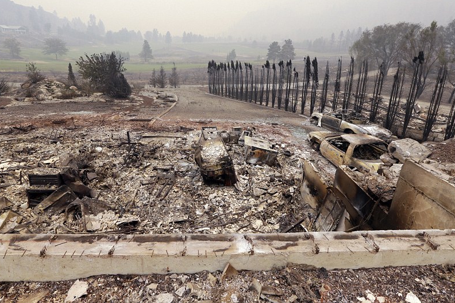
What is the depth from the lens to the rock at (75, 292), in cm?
246.9
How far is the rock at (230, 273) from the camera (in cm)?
265.2
